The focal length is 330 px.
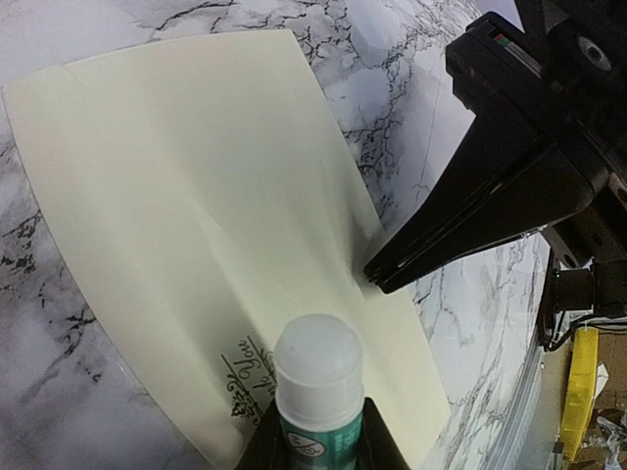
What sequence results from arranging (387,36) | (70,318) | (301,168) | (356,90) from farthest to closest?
(387,36)
(356,90)
(301,168)
(70,318)

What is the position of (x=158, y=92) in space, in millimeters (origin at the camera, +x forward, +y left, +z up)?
(82, 47, 44)

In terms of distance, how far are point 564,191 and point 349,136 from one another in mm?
88

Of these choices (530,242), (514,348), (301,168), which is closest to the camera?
(301,168)

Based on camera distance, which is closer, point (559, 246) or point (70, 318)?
point (70, 318)

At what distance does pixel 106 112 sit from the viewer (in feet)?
0.24

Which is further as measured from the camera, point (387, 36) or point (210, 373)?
point (387, 36)

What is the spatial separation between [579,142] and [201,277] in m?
0.12

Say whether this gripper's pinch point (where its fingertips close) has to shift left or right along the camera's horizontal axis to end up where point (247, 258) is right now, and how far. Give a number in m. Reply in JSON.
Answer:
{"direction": "left", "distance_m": 0.023}

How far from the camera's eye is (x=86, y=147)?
0.224 ft

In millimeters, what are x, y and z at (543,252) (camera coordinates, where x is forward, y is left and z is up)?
(383, -306, -14)

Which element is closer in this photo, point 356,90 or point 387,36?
point 356,90

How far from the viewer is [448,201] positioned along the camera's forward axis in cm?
10.0

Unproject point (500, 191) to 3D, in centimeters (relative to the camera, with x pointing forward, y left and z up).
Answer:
(9.1, -5.5, 1.5)

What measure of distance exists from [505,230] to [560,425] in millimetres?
821

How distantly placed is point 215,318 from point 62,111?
0.235 feet

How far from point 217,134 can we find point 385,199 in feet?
0.27

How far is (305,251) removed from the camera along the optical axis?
0.11 m

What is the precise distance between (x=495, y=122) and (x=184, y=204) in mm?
96

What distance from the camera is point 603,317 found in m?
0.33

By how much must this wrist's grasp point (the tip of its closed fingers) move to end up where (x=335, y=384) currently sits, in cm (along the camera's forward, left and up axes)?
(-3.8, -0.2, 2.8)

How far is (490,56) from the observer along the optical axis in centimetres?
9.0

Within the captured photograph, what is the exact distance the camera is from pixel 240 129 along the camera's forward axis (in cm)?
10.0

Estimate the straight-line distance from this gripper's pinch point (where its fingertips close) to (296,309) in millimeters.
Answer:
35

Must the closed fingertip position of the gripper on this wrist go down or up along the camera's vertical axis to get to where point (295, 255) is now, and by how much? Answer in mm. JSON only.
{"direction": "up", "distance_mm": 49}

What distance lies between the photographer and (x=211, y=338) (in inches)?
3.40

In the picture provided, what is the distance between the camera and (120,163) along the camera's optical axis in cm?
7.5
